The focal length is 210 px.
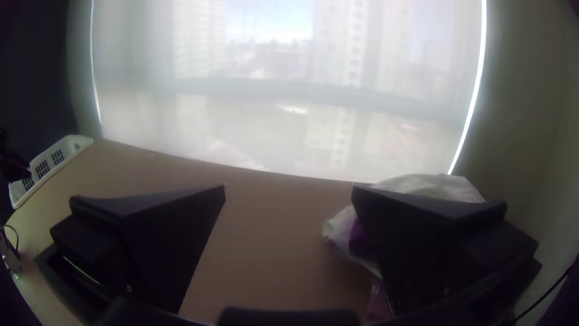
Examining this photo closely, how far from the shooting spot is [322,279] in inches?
11.03

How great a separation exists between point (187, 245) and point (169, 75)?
83.7 centimetres

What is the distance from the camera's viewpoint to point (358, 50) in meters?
0.570

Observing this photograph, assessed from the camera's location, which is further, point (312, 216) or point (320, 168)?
point (320, 168)

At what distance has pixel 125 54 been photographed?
2.251ft

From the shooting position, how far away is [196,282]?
25.2 cm

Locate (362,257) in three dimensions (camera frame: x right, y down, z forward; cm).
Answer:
(9.7, 15.9, 23.2)

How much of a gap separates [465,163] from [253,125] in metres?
0.868

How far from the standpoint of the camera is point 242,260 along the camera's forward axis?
30.6 centimetres

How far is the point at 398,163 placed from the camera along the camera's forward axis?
2.308ft

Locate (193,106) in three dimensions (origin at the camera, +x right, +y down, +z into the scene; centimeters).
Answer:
(-38.3, -12.6, 75.2)

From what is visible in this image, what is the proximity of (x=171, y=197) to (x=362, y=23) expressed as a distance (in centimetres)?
64.9

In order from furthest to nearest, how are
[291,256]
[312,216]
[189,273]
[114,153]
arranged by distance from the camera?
[114,153] > [312,216] > [291,256] > [189,273]

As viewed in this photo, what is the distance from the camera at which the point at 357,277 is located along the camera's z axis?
0.279 metres

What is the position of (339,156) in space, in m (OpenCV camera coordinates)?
(0.181, 0.066, 0.739)

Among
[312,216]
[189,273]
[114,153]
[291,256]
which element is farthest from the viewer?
[114,153]

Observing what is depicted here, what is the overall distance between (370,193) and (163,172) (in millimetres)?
577

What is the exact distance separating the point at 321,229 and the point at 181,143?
729 millimetres

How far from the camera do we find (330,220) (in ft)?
1.232

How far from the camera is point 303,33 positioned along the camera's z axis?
581 millimetres

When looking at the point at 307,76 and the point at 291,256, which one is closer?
the point at 291,256

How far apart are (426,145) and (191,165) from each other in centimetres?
79.9
